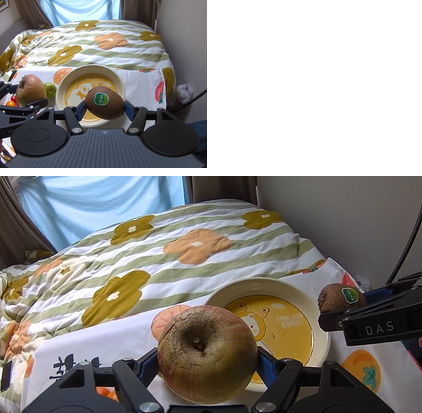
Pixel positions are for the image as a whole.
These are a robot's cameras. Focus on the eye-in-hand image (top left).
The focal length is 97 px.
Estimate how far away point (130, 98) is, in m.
0.277
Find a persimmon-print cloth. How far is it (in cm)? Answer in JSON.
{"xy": [139, 82], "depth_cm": 30.5}
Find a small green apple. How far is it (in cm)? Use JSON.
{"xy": [50, 89], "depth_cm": 26.9}
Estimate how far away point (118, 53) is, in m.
0.683
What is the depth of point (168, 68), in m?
0.518
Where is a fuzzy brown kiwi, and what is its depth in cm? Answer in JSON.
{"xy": [105, 103], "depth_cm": 11.9}
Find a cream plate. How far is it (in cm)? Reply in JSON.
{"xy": [120, 82], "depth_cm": 27.5}
